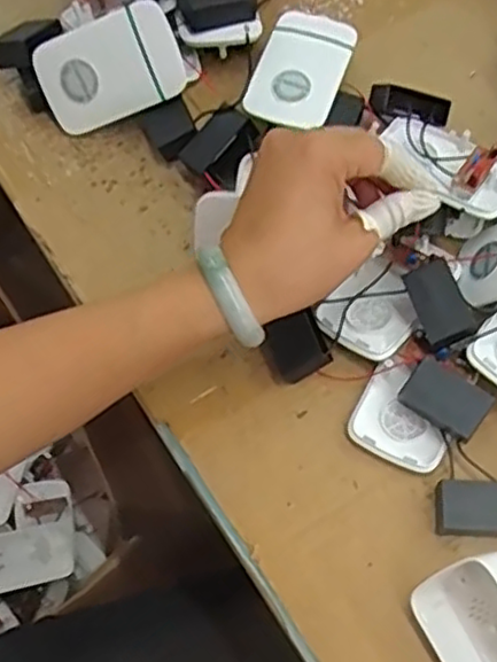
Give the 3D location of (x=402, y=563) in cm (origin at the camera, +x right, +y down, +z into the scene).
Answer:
(8.6, 13.0, 39.0)

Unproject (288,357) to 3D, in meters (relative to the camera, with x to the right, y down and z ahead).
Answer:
(0.025, 0.017, 0.442)

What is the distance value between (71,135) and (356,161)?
0.239m

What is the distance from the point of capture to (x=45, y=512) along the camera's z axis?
786 mm

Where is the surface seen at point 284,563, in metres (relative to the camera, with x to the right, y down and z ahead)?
(0.020, 0.129, 0.392)

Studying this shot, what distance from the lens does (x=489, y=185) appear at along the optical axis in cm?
46.3

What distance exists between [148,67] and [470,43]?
24.3 cm

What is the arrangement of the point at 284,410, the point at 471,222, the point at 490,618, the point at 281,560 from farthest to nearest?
the point at 471,222 → the point at 284,410 → the point at 281,560 → the point at 490,618

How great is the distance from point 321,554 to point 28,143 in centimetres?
34.6

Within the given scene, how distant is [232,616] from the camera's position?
58.1 centimetres

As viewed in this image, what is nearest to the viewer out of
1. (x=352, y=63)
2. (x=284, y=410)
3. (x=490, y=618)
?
(x=490, y=618)

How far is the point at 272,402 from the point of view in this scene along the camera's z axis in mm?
442

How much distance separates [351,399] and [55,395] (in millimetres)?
170

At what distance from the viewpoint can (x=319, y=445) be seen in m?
0.427

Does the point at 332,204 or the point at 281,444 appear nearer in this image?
the point at 332,204

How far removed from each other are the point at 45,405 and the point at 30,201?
0.604 feet

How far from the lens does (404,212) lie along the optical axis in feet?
1.344

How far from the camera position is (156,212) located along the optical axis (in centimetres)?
51.2

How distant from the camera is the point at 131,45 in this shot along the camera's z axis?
0.509 metres

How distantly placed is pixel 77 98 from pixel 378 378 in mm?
279

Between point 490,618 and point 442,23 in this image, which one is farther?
point 442,23

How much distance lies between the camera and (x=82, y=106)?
0.530 metres

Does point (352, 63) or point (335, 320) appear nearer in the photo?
point (335, 320)
